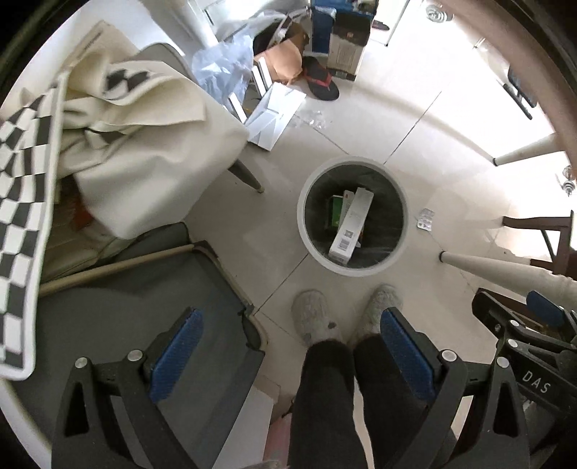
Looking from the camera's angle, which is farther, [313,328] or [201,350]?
[313,328]

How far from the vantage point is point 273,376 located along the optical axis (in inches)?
28.84

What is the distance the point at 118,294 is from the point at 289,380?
26.54 inches

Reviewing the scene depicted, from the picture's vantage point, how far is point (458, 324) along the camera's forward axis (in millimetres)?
679

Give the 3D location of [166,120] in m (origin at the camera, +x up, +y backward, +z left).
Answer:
(0.159, -0.215, 0.158)

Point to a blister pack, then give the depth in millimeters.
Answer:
(426, 219), 667 millimeters

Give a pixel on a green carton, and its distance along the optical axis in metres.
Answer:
(334, 213), 0.569 metres

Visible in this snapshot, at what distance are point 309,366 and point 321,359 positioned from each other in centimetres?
3.5

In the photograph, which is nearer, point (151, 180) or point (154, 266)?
point (151, 180)

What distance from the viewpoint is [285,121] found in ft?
2.154

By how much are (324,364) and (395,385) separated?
0.193 meters

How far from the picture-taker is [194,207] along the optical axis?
0.709m

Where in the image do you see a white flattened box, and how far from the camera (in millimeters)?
(272,117), 645 millimeters

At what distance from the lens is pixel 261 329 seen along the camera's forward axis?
0.704 m

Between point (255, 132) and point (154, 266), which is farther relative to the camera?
point (255, 132)

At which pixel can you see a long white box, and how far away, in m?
(352, 226), 0.477 m

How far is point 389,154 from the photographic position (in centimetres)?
66.3

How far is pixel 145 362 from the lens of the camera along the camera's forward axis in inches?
2.40

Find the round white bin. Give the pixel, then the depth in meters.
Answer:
(305, 235), 0.431 meters

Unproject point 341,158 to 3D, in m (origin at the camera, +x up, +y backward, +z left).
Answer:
(0.176, -0.415, -0.103)

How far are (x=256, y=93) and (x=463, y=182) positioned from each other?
855 mm

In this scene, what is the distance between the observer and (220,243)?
0.714 m
